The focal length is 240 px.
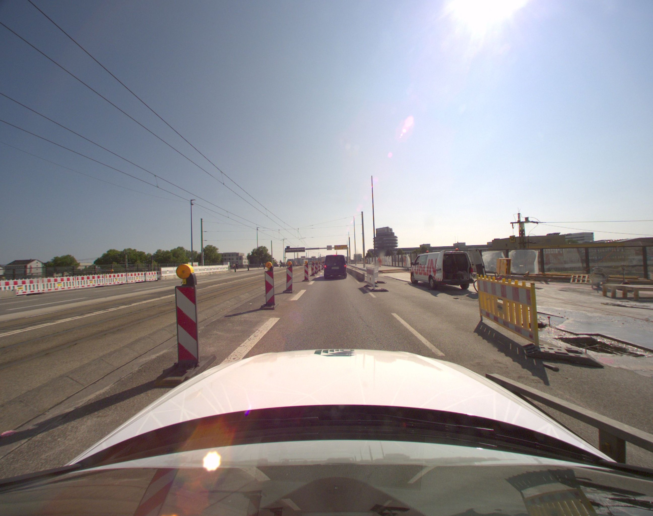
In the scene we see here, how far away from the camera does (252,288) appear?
12.3 m

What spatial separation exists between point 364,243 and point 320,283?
1081 inches

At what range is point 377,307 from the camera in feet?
25.3

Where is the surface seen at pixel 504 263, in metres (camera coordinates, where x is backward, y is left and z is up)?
(-15.65, -11.11, -0.45)

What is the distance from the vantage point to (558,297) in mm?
10233

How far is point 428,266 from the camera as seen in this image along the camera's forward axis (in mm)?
13306

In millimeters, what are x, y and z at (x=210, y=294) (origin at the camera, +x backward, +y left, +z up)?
(-10628, 5233, -1626)

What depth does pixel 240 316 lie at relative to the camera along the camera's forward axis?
6.74 meters

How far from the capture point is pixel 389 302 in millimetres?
8553

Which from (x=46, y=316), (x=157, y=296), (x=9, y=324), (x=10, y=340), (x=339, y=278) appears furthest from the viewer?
(x=339, y=278)

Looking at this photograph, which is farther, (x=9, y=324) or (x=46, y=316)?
(x=46, y=316)

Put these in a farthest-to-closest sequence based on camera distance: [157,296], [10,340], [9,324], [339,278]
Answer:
1. [339,278]
2. [157,296]
3. [9,324]
4. [10,340]

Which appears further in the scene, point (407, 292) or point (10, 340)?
point (407, 292)

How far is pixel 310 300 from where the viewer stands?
30.4 ft

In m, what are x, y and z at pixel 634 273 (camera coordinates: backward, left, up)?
(-12.78, -15.87, -0.89)

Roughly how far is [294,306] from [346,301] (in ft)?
6.27

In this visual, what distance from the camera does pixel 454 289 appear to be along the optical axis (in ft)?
41.6

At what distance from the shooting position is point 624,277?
37.5ft

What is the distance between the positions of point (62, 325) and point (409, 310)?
885 cm

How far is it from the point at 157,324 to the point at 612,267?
20.8 meters

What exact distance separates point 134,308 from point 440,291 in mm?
12278

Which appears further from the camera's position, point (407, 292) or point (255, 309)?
point (407, 292)

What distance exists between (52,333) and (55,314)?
3640mm
